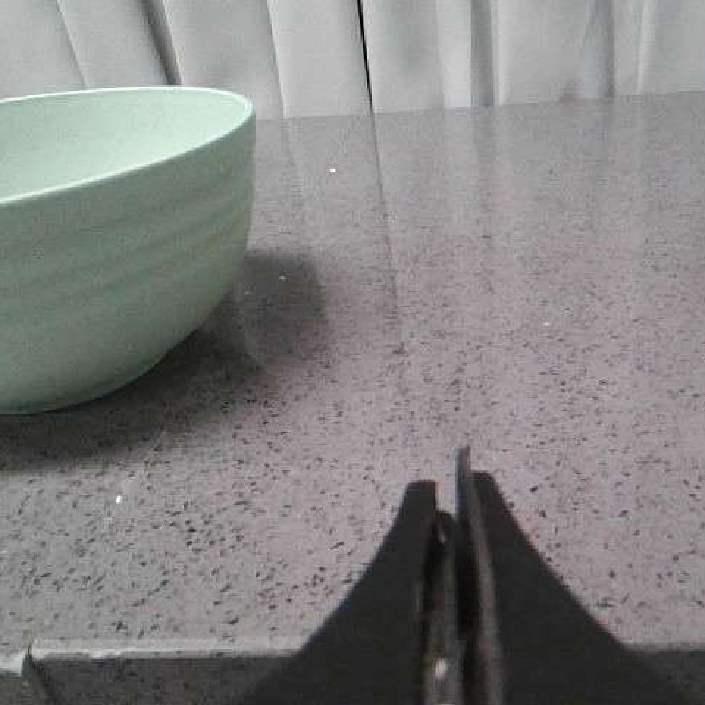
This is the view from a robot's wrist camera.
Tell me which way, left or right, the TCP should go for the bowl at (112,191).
The answer is left.
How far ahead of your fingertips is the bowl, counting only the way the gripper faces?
12.0 centimetres along the approach axis.
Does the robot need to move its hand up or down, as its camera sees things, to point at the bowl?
Move up in the image.
